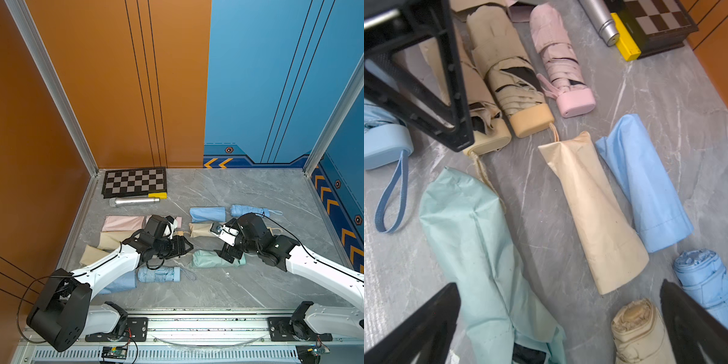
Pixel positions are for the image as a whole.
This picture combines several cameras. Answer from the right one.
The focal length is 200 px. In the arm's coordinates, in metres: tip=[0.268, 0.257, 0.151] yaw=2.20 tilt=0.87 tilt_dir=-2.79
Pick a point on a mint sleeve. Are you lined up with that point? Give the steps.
Mint sleeve: pixel (478, 246)
Going straight down, the gripper lands at: (526, 277)
Error right in the picture ≈ -0.045 m
Error up in the picture ≈ 0.024 m
Picture right, in the arm's axes = (cos(yaw), sin(yaw)) = (cos(2.20), sin(2.20)) = (-0.589, 0.808)
Picture up, in the arm's axes = (-sin(yaw), cos(yaw)) = (-0.808, -0.589)
Move = error right · picture right + error up · picture up = -0.045 · (-0.589, 0.808) + 0.024 · (-0.808, -0.589) = (0.007, -0.050) m
Target = tip + move = (0.268, 0.257) + (0.007, -0.050) = (0.275, 0.207) m
Length of the move = √(0.007² + (-0.050)²) = 0.050 m
Lined up (within 0.02 m)? 0.050 ≥ 0.02, so no
